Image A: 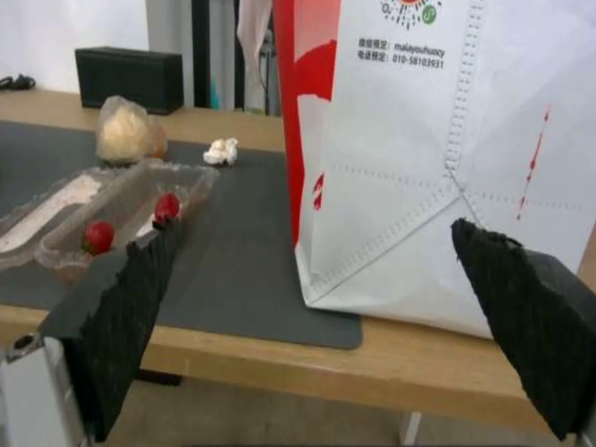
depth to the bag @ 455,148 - 23.3 cm
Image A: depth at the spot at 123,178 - 37.6 cm
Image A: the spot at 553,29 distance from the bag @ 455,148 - 7.5 cm
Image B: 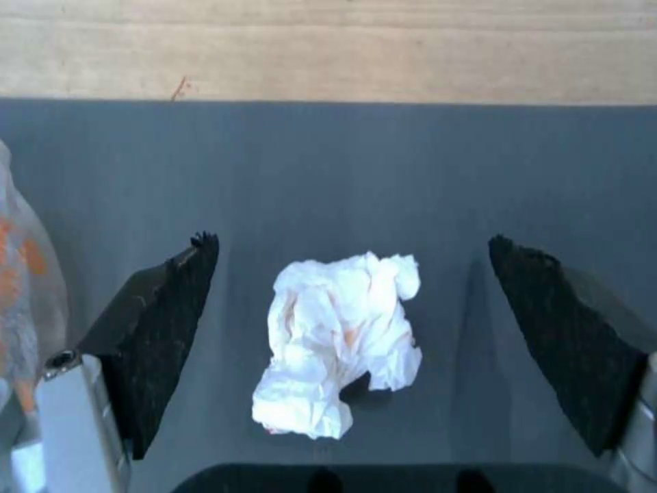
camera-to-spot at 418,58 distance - 16.0 cm
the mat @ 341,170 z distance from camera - 13.8 cm
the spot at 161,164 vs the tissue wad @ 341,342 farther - The spot at 161,164
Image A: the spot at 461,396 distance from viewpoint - 25.2 cm
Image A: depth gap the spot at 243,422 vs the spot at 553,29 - 88.2 cm
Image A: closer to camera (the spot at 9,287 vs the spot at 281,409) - The spot at 9,287
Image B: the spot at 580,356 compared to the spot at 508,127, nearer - The spot at 580,356
